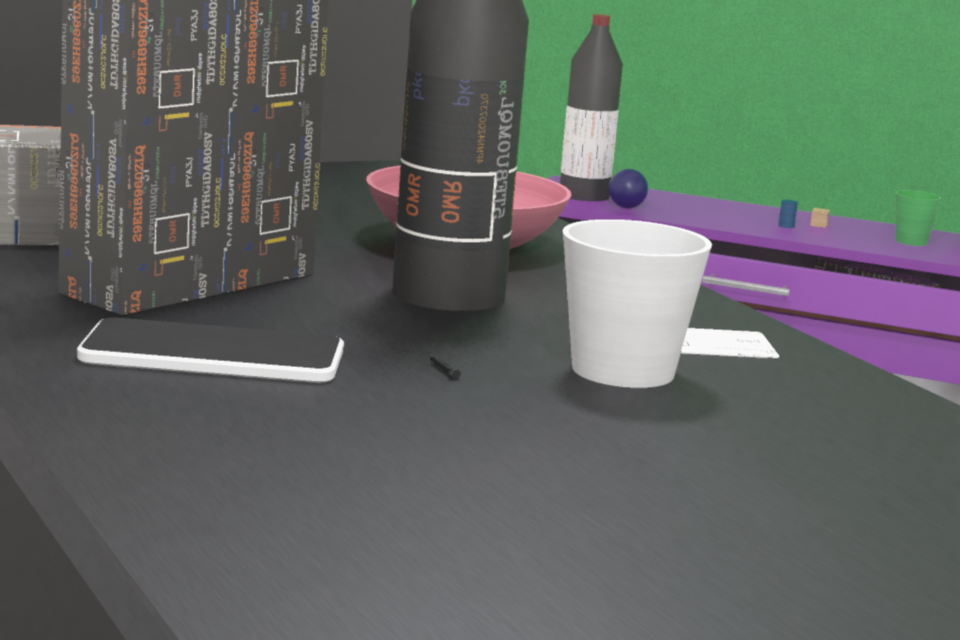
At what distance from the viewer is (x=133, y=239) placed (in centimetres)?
110.4

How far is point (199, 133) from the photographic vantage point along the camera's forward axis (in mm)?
1127

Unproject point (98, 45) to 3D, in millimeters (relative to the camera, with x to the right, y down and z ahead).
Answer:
(-227, -163, 1083)

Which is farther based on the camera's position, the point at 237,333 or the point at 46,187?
the point at 46,187

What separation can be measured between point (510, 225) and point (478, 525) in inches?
15.45

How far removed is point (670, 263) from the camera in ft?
3.360

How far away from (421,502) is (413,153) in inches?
14.34

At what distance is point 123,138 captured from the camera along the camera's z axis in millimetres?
1083

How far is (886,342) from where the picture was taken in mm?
2855

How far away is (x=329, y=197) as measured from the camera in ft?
4.843

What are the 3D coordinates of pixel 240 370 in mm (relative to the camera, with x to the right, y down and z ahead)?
(-133, 28, 1014)

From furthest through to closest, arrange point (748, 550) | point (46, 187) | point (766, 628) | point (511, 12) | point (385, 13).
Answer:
point (385, 13)
point (46, 187)
point (511, 12)
point (748, 550)
point (766, 628)

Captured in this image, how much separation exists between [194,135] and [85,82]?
0.240 feet

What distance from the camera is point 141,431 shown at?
920mm

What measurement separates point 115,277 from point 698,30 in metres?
3.547

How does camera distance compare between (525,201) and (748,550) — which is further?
(525,201)

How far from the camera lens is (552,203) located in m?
1.377

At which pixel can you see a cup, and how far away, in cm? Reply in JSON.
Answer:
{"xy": [630, 298], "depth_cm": 103.0}
